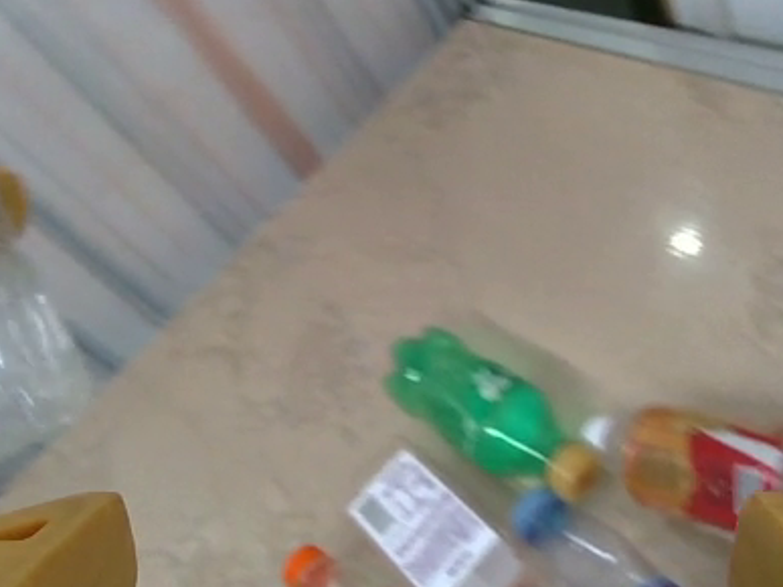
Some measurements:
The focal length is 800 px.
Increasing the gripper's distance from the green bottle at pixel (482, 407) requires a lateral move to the left.
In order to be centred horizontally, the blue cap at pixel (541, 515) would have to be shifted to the left.
